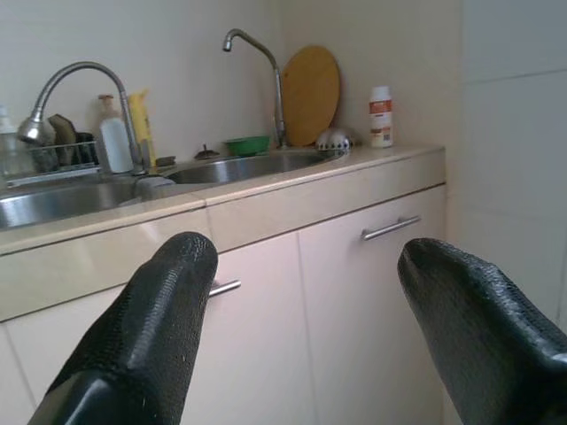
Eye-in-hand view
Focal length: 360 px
Query: Which is more close to camera, point (314,363) or point (201,142)?
Result: point (314,363)
Query: Based on this photo, what's the distance between point (201,142) and point (88,96) in m?
Result: 0.312m
Query: Is point (7,180) at a shallower depth than point (502,345)? (yes/no)
Result: no
Query: Give me the range from the camera to point (88,96). (Unit: m)
Result: 0.888m
Query: What is the distance between the camera and point (17,261) in m?
Result: 0.386m
Query: Give the 3D distance separating point (314,363) and point (502,345). (Unit: m)
Result: 0.678m
